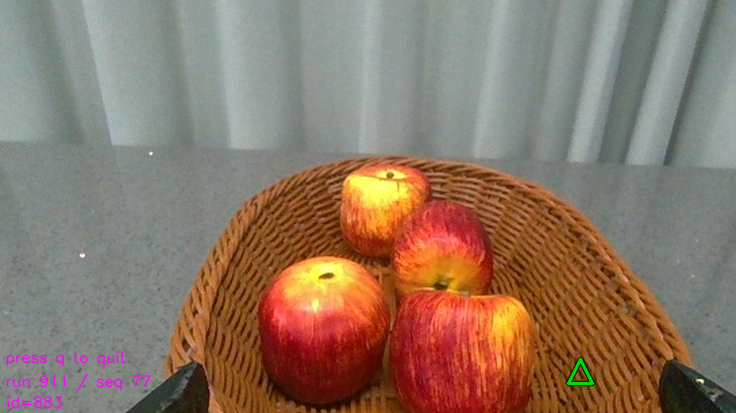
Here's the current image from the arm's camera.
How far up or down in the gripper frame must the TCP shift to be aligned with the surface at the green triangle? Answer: Approximately 12.9 cm down.
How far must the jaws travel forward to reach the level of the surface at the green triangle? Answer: Close to 14.3 cm.
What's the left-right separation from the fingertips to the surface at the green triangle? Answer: My estimate is 10.1 cm to the right.
